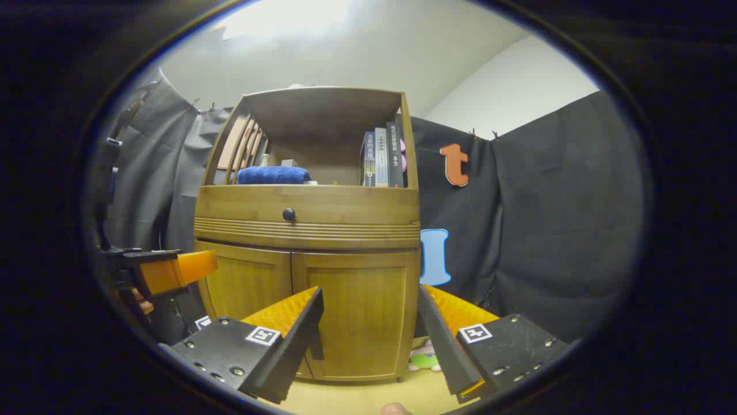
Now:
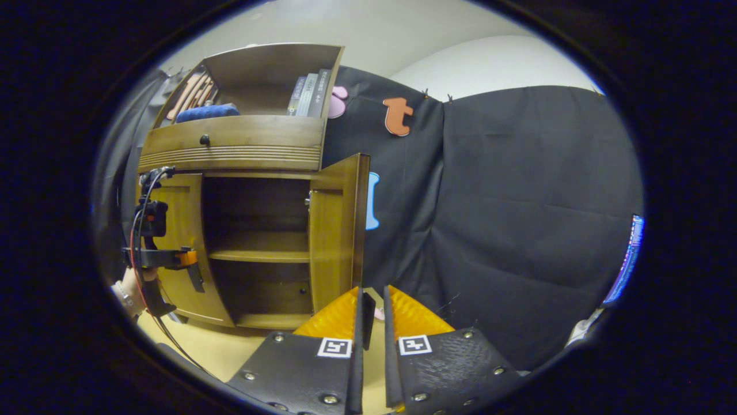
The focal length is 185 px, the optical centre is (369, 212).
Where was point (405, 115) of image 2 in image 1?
[462, 163]
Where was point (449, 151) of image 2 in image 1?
[506, 193]
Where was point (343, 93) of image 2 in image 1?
[402, 146]
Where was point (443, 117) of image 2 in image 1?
[494, 158]
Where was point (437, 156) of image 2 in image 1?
[496, 201]
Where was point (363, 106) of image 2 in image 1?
[422, 158]
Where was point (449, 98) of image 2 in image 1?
[494, 135]
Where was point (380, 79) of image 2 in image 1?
[433, 126]
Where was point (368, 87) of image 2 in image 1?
[423, 136]
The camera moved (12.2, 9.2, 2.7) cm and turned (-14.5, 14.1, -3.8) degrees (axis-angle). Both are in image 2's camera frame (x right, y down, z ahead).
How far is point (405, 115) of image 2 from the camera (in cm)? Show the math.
Same point in image 1: (462, 163)
Lens distortion: too large to triangulate
Depth ≈ 98.3 cm
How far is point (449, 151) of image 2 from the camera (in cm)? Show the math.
Same point in image 1: (506, 193)
Lens distortion: too large to triangulate
Depth ≈ 97.2 cm
